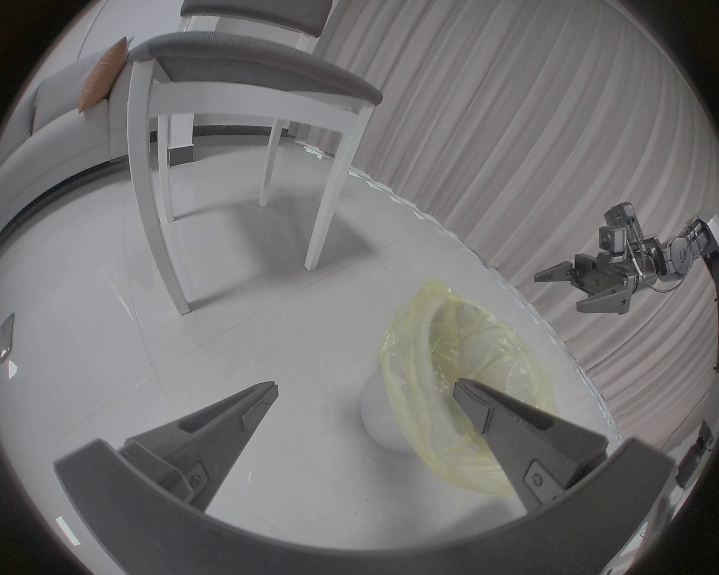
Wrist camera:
Input: How far off is the point at (191,315) from whoever took this picture? No need to be exact.
Output: It's 32 centimeters away.
Input: How far off is the point at (374,143) from whoever took this picture? No need to be exact.
Output: It's 126 centimeters away.
Input: How far off is the point at (477,216) from whoever took this picture? No need to be exact.
Output: It's 109 centimeters away.
Input: How far off is the point at (232,218) from whoever took this picture? No need to be exact.
Output: It's 55 centimeters away.
Input: How far off is the point at (478,175) from whoever took this picture? No need to be exact.
Output: It's 96 centimeters away.
